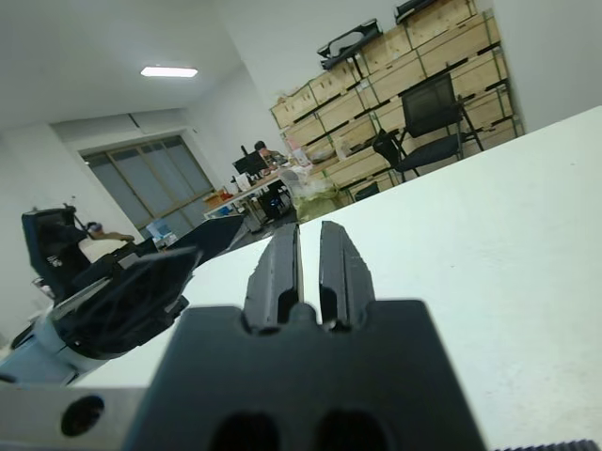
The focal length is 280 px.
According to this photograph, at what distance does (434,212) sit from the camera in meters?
0.48

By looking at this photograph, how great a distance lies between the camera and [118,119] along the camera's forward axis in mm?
3796

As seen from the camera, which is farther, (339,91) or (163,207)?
(163,207)

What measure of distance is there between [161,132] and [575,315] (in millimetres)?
5066

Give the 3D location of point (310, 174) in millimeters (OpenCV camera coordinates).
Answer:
(-2, -608, 2523)

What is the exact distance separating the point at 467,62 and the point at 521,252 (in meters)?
2.37

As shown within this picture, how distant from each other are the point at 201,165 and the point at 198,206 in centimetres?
75.4

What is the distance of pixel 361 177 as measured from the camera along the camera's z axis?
244.5 centimetres

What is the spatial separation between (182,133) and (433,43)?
4.03 meters

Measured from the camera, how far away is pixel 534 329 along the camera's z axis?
8.78 inches

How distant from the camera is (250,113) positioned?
4.16m

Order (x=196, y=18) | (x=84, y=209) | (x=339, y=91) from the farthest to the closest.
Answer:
(x=84, y=209)
(x=196, y=18)
(x=339, y=91)

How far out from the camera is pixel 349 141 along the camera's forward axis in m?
2.59

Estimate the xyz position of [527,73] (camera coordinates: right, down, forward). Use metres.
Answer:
(1.493, -1.161, 1.891)

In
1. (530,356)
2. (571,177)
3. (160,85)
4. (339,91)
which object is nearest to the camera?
(530,356)

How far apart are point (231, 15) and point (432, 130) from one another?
7.154 feet

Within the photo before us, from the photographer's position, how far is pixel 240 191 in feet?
11.02

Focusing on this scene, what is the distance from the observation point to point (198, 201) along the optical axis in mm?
4694

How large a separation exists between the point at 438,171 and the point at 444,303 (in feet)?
1.44

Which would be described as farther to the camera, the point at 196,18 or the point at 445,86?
the point at 196,18

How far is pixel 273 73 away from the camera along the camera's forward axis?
2.72m

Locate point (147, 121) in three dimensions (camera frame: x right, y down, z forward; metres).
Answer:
(-2.432, -1.780, 4.130)
